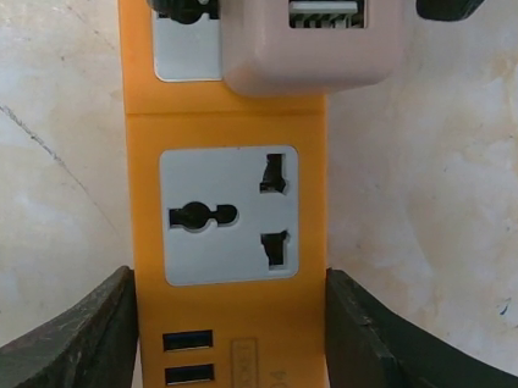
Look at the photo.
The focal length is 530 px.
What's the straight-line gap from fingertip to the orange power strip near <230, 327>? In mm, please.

approx 18 millimeters

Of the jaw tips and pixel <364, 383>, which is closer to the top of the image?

The jaw tips are closer to the top edge than pixel <364, 383>.

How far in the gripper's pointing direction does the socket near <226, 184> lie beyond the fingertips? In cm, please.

0.6 centimeters in the pointing direction.

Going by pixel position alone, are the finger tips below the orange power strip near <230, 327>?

No.

